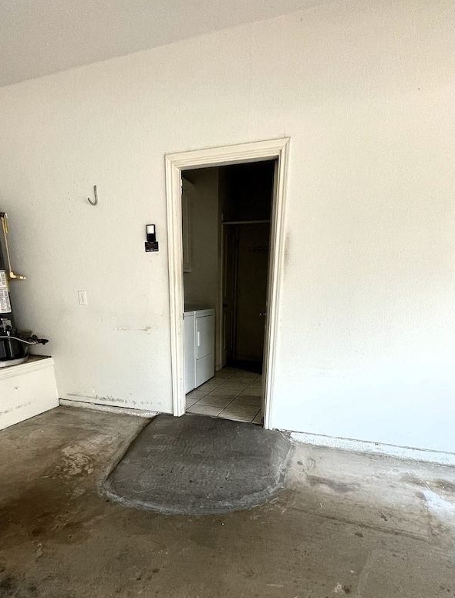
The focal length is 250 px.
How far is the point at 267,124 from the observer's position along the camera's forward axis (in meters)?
1.74

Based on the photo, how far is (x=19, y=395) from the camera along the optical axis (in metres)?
2.18

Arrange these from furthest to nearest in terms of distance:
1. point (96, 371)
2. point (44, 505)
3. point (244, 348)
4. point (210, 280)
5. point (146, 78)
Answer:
point (244, 348) > point (210, 280) > point (96, 371) > point (146, 78) > point (44, 505)

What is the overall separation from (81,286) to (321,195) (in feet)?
6.92

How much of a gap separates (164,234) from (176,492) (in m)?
1.74

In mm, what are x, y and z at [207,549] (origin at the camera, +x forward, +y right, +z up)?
(1104, -93, -1130)

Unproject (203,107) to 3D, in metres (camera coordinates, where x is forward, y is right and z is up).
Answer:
(1.84, -0.17, 1.35)

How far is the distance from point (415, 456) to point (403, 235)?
150 cm

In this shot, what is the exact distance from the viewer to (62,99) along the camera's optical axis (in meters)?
2.15

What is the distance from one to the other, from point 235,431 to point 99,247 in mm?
1895

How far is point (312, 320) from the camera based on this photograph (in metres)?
1.79

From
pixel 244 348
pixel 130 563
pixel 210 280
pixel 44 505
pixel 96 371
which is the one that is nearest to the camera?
pixel 130 563

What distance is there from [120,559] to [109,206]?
2.23 m

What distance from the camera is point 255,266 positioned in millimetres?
3982

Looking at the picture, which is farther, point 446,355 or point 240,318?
point 240,318

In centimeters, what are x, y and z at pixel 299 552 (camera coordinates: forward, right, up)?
(109, 32, -113)

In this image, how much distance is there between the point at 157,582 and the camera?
0.97 meters

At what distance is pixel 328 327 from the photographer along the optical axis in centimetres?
177

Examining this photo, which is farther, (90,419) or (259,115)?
(90,419)

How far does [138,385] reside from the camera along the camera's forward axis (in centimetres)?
226

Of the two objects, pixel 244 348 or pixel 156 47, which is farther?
pixel 244 348

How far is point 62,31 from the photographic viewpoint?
176 cm

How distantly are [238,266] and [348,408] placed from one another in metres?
2.72
